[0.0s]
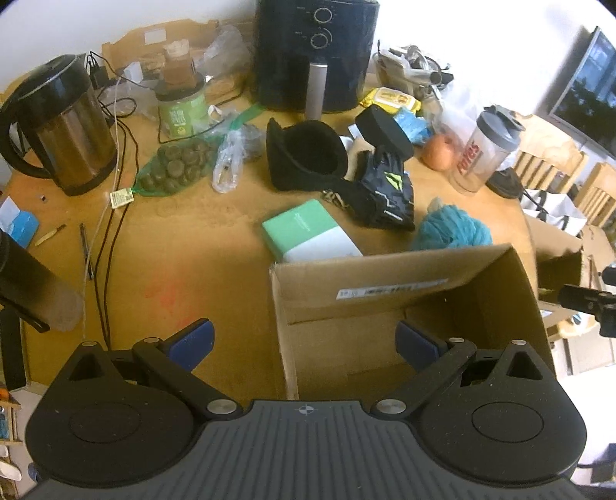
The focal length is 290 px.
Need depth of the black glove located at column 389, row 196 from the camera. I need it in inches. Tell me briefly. Somewhere near 17.3 in.
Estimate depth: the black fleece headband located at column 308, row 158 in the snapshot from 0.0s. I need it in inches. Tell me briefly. Somewhere near 17.8 in.
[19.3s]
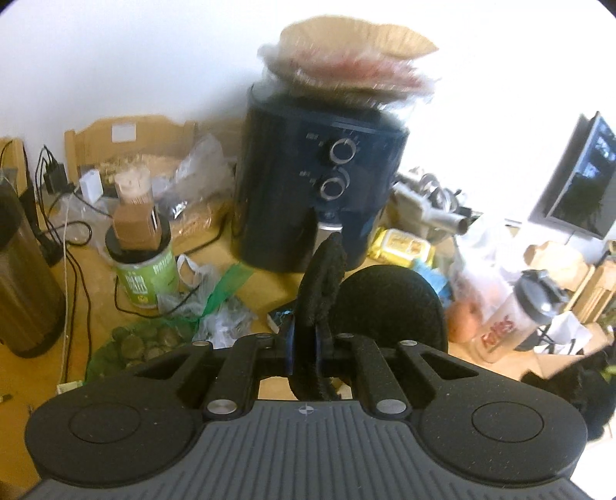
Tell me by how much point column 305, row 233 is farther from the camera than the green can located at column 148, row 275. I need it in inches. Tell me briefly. About 2.7 in.
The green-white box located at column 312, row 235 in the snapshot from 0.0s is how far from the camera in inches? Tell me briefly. Roughly 14.2 in from the viewpoint.
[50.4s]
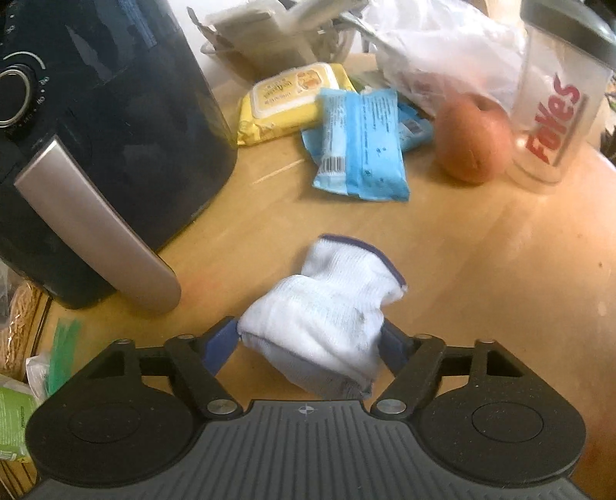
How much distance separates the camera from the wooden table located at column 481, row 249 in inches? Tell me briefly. Looks like 7.1 in.
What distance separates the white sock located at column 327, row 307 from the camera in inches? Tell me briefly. It's 5.0 in away.
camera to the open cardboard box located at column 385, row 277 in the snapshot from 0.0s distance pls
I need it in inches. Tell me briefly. The depth is 9.9 in.
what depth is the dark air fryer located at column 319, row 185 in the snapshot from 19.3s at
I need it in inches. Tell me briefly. It's about 14.0 in away.
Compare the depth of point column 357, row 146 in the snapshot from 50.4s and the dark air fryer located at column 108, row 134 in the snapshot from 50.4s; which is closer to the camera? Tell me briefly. The dark air fryer located at column 108, row 134 in the snapshot from 50.4s, I think.
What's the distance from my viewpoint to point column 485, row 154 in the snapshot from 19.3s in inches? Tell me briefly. Point column 485, row 154 in the snapshot from 19.3s sits about 29.7 in away.
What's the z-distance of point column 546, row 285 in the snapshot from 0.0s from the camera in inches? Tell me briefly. I'd say 22.8 in.
